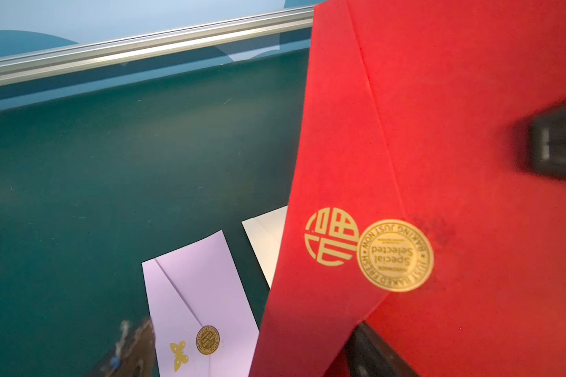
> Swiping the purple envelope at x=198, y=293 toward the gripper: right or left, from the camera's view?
right
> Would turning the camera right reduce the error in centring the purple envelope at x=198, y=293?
no
